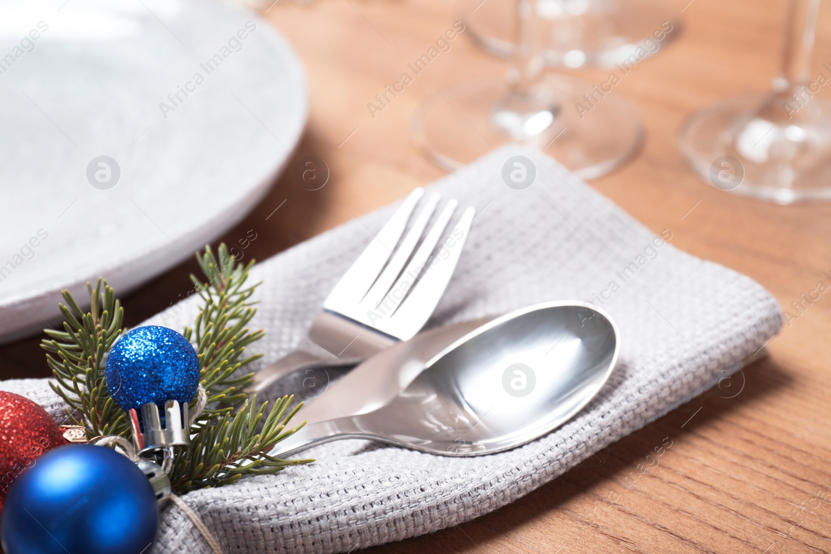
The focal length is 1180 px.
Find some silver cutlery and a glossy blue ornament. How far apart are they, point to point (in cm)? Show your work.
Silver cutlery: at (490, 386), depth ≈ 28.3 cm
Glossy blue ornament: at (152, 368), depth ≈ 25.3 cm
Offset in the image plane ≈ 7.4 cm
Depth offset = 28.3 − 25.3 = 3.0 cm
Total distance = √(offset in the image plane² + depth offset²) = √(7.4² + 3.0²) = 8.0 cm
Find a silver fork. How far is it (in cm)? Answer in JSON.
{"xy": [383, 289], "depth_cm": 30.7}
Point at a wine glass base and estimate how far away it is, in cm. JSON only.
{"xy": [563, 139], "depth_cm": 42.5}
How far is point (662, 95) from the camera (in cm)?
44.5
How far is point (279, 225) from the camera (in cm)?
38.0
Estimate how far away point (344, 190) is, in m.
0.400
